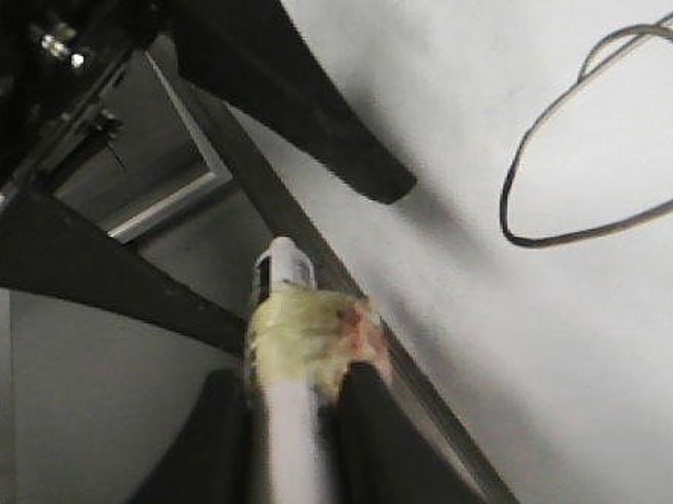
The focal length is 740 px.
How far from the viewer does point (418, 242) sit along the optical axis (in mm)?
308

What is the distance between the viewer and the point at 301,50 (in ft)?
0.637

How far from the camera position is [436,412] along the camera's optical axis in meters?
0.299

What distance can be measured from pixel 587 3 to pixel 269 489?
215mm

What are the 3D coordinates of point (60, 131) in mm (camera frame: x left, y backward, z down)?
(62, -164, -27)

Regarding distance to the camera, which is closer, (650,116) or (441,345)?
(650,116)

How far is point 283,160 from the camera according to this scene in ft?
1.230

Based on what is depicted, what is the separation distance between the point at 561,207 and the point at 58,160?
168 millimetres

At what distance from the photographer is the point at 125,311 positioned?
7.36 inches

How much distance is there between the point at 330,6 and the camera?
34.6 cm

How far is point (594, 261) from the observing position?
9.96 inches

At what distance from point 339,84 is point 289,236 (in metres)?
0.077

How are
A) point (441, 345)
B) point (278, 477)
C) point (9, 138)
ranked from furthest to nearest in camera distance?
point (441, 345), point (9, 138), point (278, 477)

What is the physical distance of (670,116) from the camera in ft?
0.767

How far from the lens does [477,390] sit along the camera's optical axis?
287mm

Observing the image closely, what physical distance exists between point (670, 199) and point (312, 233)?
0.168 metres

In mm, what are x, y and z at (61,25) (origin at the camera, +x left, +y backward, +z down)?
(55, -144, -45)

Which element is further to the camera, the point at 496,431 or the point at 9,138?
the point at 496,431

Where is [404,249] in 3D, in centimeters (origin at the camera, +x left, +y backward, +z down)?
(-2.9, -31.4, -0.1)

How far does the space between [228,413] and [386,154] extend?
0.131m

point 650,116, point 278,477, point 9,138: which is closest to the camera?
point 278,477

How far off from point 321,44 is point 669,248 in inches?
7.31
